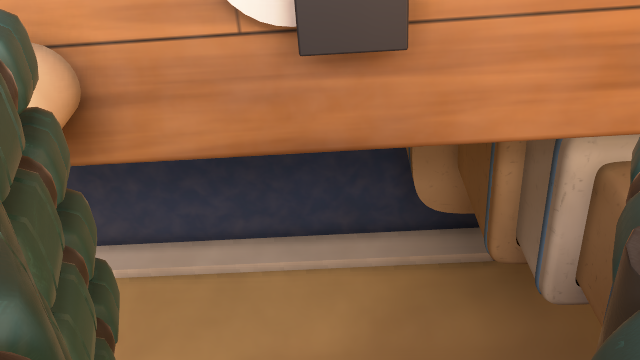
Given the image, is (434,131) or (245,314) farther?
(245,314)

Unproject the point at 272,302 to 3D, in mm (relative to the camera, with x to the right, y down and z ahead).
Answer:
(-106, 274, 1306)

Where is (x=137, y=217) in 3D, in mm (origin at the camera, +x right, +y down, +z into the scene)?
(-453, 93, 1447)

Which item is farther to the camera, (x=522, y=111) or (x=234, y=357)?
(x=234, y=357)

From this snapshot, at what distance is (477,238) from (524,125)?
0.966m

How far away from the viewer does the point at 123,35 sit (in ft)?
1.475

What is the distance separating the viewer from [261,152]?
0.502 meters

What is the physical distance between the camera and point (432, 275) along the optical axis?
4.406 ft

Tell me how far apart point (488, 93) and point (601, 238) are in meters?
0.296

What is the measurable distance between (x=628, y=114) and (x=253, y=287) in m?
1.013

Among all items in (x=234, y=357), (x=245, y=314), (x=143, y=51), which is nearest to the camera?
(x=143, y=51)

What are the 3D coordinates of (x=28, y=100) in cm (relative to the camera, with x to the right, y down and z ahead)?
(-7.3, -2.0, 14.6)

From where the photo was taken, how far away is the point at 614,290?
11.9 centimetres

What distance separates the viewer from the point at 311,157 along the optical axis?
4.427 feet

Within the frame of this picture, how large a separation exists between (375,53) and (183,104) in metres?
0.162

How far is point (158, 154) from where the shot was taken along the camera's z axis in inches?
19.84

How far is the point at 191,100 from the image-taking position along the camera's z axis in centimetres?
47.7

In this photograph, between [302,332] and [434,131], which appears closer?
[434,131]

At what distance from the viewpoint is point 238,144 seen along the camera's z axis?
49.7cm

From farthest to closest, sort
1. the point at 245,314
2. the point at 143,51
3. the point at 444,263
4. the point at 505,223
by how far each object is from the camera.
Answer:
the point at 444,263
the point at 245,314
the point at 505,223
the point at 143,51

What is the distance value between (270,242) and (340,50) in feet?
3.587

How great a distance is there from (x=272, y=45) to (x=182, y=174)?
38.44 inches

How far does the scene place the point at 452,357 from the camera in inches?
44.72
